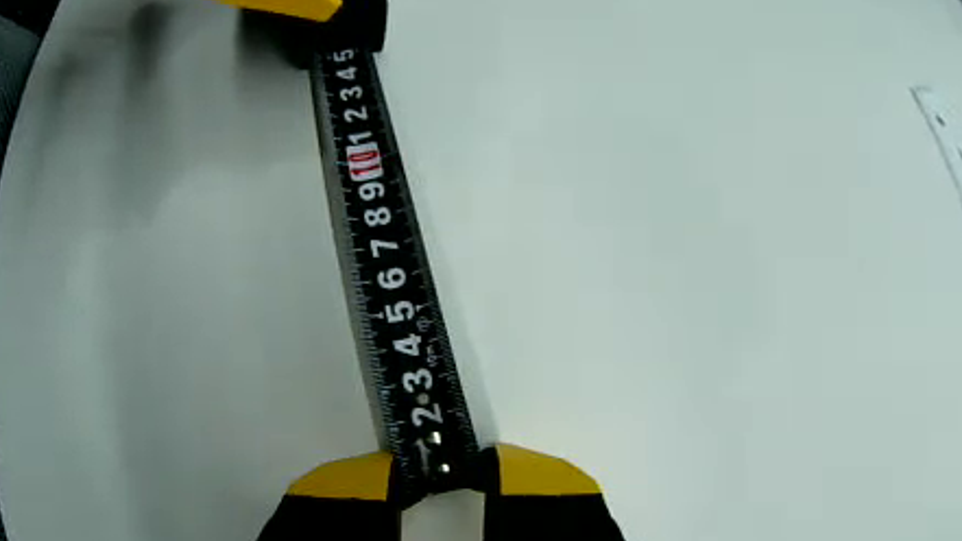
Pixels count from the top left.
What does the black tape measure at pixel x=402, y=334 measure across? Just about 22 mm.
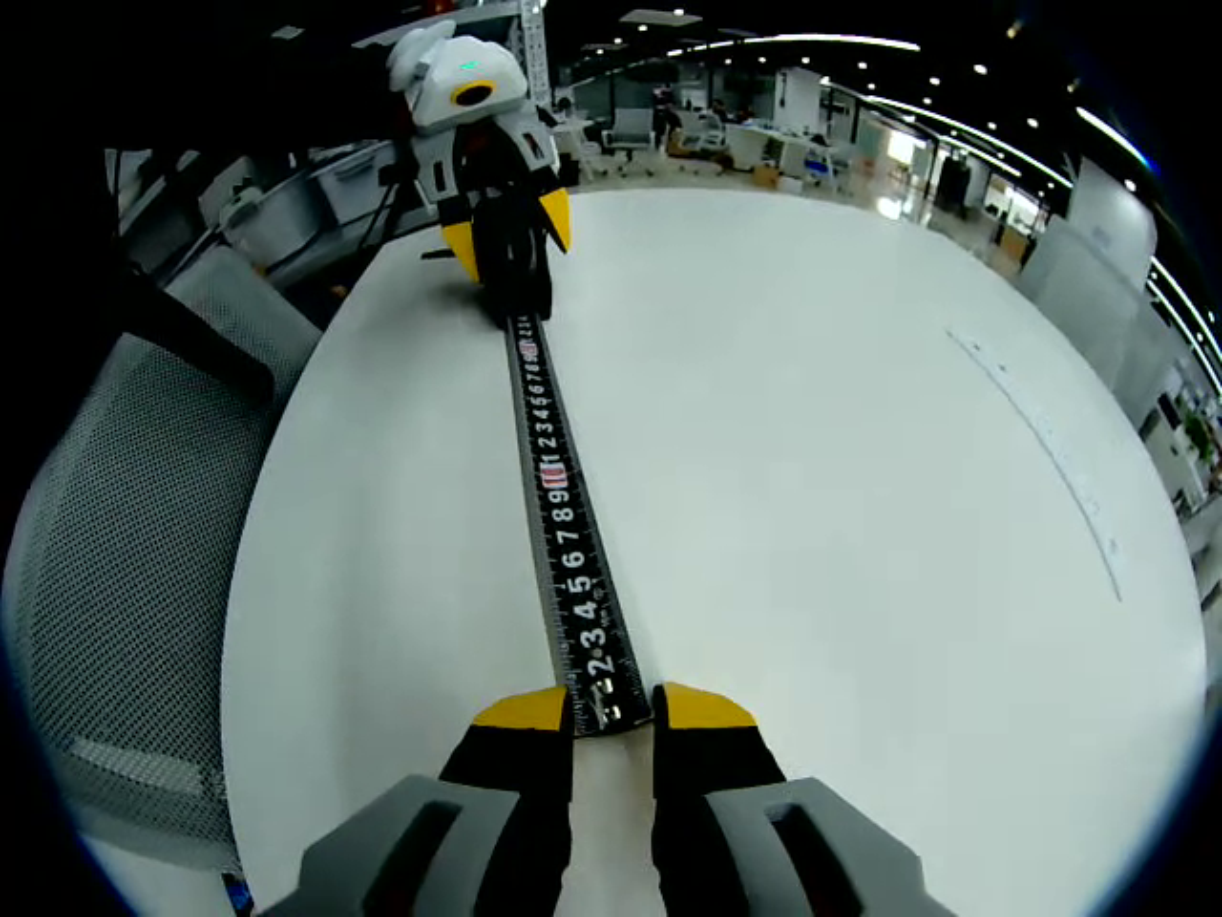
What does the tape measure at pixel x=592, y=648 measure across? Just about 25 mm.
